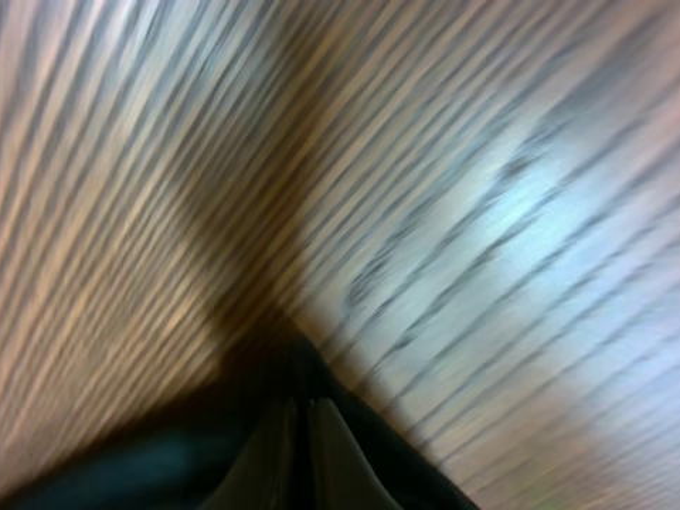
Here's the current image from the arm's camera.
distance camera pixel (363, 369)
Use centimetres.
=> 12.5 cm
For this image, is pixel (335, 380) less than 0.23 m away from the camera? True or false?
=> True
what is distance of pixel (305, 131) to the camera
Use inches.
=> 3.6 in
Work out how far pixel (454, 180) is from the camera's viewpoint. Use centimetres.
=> 9.8 cm
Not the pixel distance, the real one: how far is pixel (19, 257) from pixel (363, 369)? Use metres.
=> 0.091 m
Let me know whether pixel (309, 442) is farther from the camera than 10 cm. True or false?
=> False
